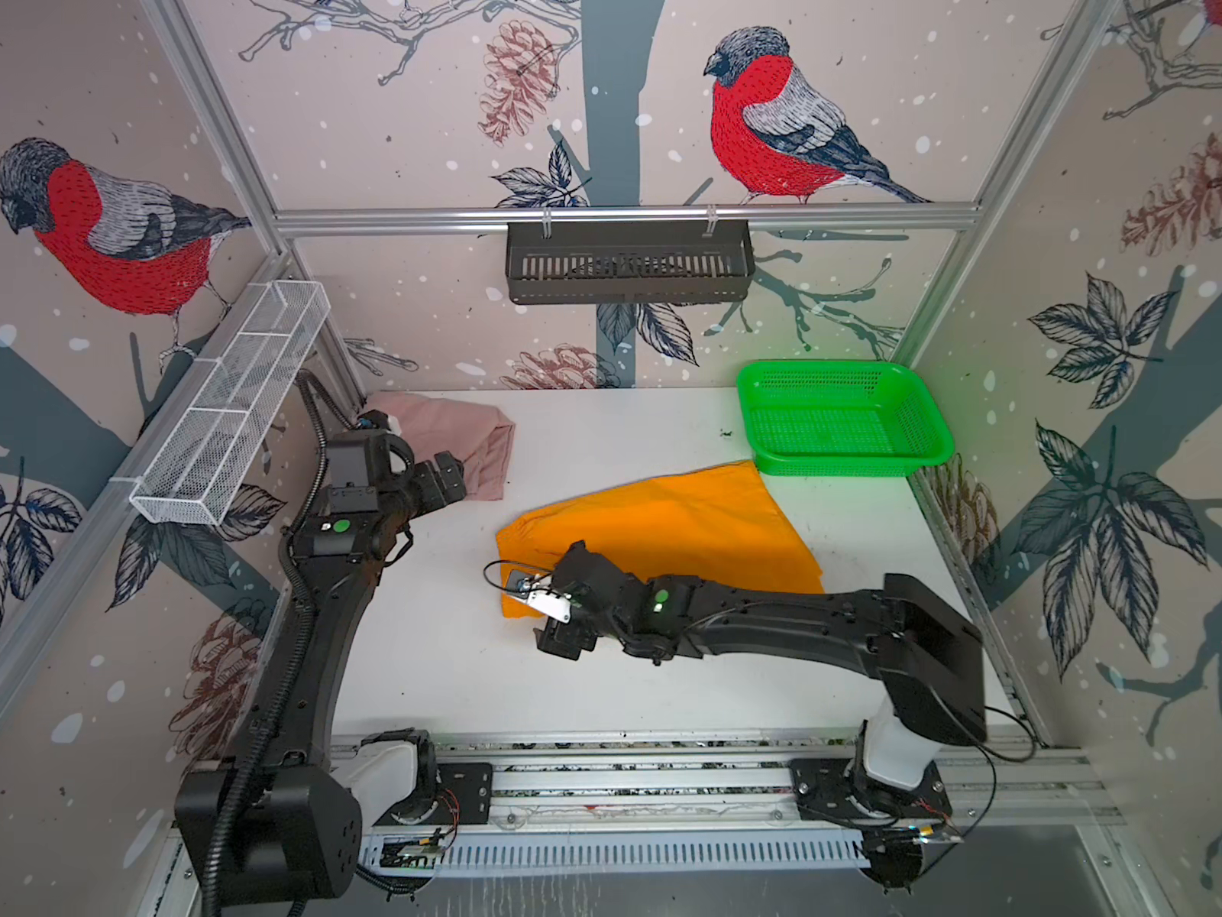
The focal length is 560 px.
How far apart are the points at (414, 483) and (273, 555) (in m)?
0.471
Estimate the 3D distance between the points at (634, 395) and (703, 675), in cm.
62.0
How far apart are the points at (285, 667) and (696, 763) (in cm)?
58.5
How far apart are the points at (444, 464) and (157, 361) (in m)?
0.402
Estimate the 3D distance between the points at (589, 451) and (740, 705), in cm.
52.7
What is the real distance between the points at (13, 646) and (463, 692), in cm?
50.6
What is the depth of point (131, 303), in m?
0.692
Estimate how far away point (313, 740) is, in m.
0.465
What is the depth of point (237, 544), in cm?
87.3
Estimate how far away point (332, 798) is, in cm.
41.1
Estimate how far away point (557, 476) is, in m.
1.069
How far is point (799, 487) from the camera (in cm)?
106.4
